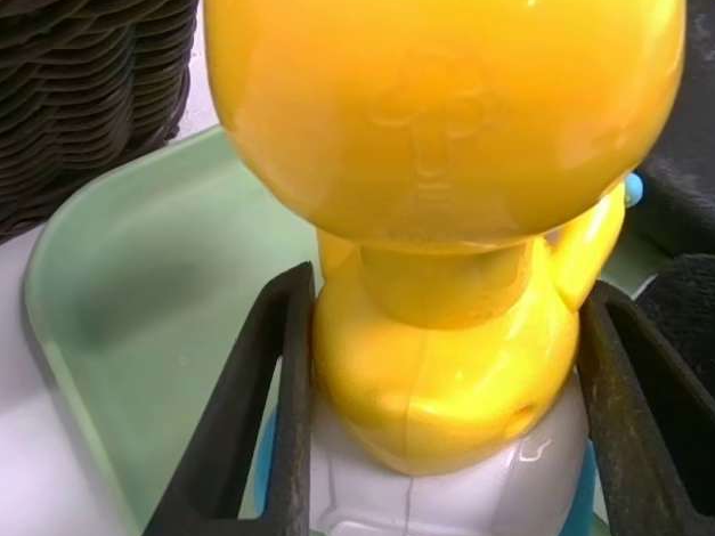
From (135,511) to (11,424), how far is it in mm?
43

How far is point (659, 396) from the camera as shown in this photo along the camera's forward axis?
4.14 inches

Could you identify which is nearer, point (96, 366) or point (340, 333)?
point (340, 333)

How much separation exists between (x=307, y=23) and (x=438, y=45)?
1.3 centimetres

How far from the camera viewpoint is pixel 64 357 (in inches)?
7.15

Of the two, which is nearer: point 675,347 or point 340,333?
point 340,333

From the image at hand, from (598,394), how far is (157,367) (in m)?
0.115

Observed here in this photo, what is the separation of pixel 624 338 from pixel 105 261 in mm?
142

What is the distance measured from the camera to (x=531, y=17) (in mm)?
71

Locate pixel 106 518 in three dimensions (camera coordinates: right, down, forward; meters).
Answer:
(-0.059, 0.059, 0.170)

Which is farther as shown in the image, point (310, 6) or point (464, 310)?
point (464, 310)

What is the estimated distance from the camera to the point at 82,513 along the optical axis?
0.170m

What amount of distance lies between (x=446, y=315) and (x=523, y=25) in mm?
45

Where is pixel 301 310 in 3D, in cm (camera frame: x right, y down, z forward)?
(-0.9, 0.7, 12.3)

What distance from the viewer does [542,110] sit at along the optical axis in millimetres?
74

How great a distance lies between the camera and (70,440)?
0.591 feet

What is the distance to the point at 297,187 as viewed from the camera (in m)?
0.087

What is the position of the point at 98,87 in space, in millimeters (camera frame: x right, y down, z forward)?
(-58, -40, 169)

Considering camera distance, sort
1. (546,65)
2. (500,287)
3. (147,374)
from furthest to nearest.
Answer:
1. (147,374)
2. (500,287)
3. (546,65)

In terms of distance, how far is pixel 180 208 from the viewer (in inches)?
8.38

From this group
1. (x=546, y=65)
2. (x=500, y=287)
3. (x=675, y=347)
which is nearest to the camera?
(x=546, y=65)

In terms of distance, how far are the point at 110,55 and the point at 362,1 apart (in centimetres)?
10.4

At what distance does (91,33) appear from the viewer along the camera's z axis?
5.80 inches
